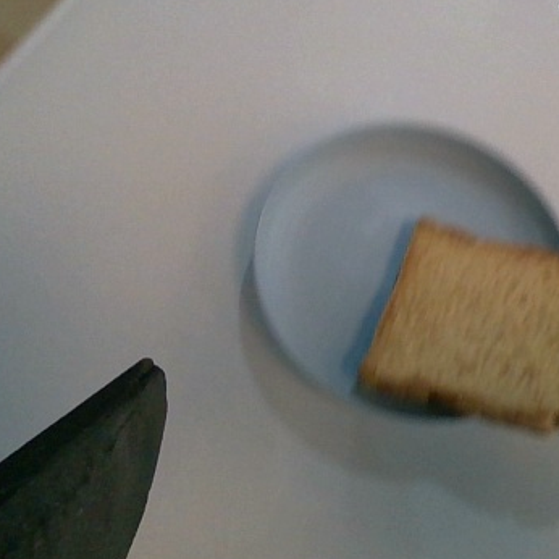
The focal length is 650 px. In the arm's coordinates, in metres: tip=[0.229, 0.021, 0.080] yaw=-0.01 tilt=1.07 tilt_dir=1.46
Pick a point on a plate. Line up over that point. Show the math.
Plate: at (336, 220)
Going straight down, the gripper lands at: (276, 556)
Error right in the image: about 0.020 m
Error up in the image: about 0.197 m
Image right, in the arm's axes = (cos(yaw), sin(yaw)) = (cos(-0.01), sin(-0.01)) = (1.000, -0.010)
Image up, in the arm's axes = (-sin(yaw), cos(yaw)) = (0.010, 1.000)
Move = error right * image right + error up * image up = 0.020 * (1.000, -0.010) + 0.197 * (0.010, 1.000) = (0.022, 0.197) m
Target = tip + move = (0.229, 0.021) + (0.022, 0.197) = (0.251, 0.218) m
Distance to move = sqrt(0.022^2 + 0.197^2) = 0.198 m
Lined up before the move (within 0.02 m)? 0.198 >= 0.02, so no
